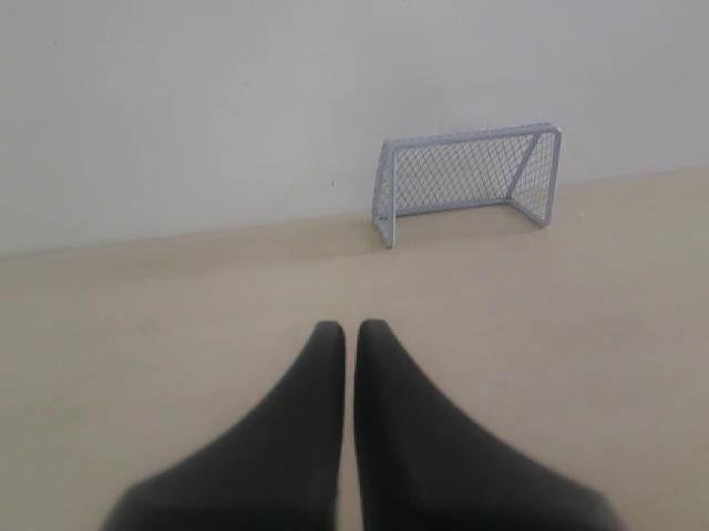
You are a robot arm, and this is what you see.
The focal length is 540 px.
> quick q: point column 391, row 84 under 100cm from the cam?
Yep
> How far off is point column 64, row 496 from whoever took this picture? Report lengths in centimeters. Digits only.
33.8
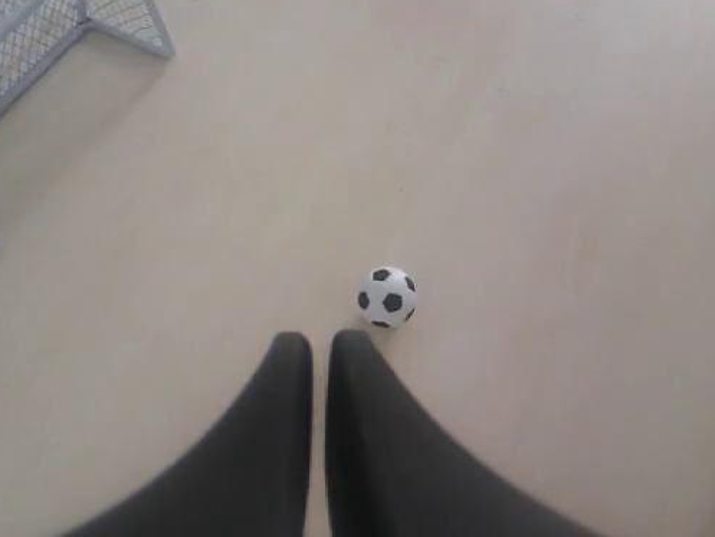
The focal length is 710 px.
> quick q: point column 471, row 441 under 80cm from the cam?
Yep
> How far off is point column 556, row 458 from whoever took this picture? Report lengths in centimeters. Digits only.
38.2
